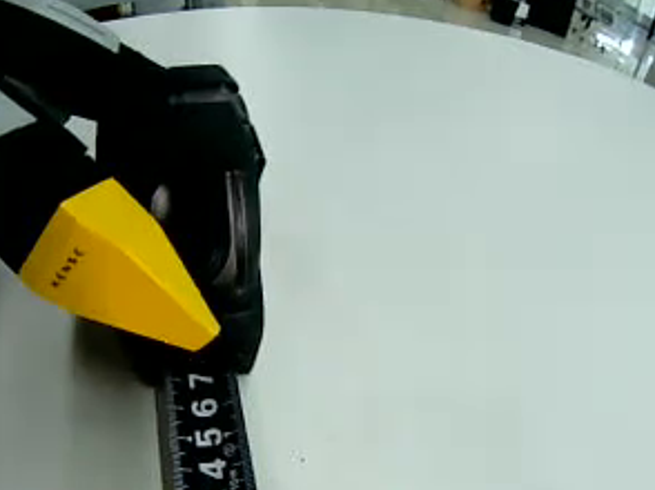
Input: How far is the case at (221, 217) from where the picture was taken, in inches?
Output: Around 4.8 in
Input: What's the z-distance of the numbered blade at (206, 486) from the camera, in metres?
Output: Around 0.111 m
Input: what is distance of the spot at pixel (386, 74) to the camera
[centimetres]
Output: Around 37.0 cm
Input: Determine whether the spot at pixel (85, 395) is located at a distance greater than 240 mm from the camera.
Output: No
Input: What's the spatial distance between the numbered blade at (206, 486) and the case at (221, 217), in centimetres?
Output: Around 7.3 cm
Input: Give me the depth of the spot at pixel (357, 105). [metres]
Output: Around 0.316 m
